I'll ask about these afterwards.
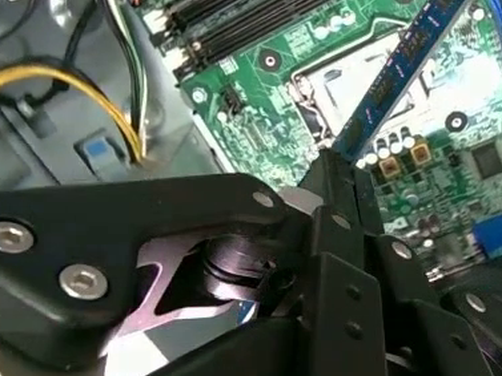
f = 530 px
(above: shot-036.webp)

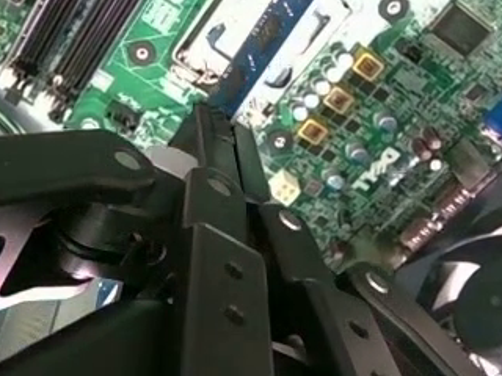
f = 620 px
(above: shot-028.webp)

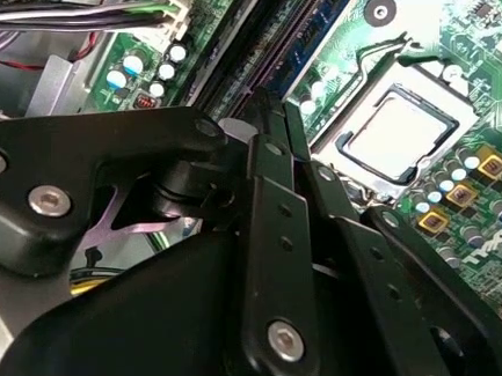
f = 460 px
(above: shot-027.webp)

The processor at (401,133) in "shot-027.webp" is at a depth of 19.4 centimetres.
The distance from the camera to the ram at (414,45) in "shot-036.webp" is 17.2 centimetres.
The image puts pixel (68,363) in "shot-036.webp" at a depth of 7.3 centimetres.
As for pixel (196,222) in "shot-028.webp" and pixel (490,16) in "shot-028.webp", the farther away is pixel (490,16) in "shot-028.webp".
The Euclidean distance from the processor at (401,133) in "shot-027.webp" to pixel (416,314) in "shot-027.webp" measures 12.4 centimetres.
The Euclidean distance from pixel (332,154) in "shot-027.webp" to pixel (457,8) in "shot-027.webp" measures 7.5 centimetres.
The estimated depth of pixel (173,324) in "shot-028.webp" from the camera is 8.0 centimetres.
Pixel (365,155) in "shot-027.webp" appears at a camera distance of 20.0 centimetres.
